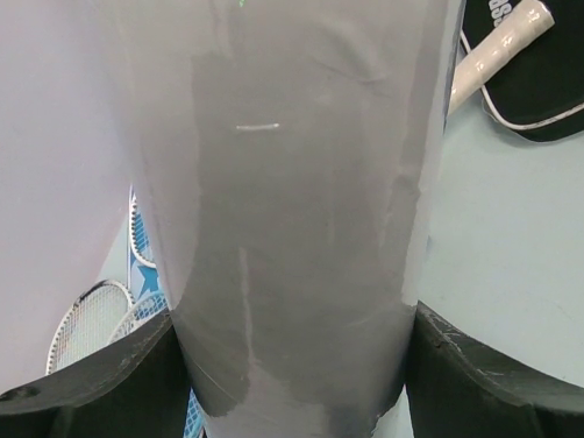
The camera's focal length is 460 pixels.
Q1. What sign is the white racket handle near x=529, y=19's horizontal offset from centre if rightward counts as positive, positive or negative?
A1. Positive

Q2. Does a rightward nudge carry the black cover near x=565, y=69 toward the centre or away from the centre of the image?
A2. Away from the centre

Q3. Which way should the white racket handle near x=529, y=19 slide to get closer to the centre of the photo, left or right?
A3. Left

